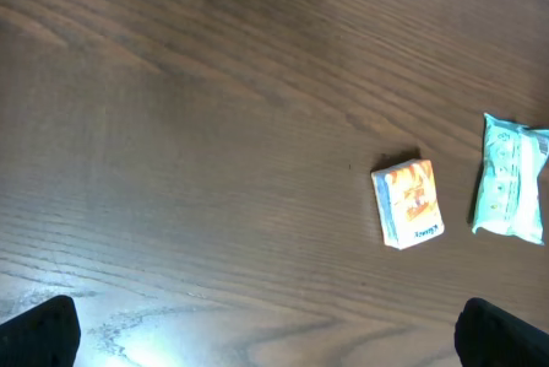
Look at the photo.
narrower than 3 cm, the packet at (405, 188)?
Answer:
nope
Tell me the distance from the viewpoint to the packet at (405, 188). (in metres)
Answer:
0.363 m
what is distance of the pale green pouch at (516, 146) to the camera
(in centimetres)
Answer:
43.2 cm
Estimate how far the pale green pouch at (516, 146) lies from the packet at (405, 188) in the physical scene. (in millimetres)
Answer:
168 mm
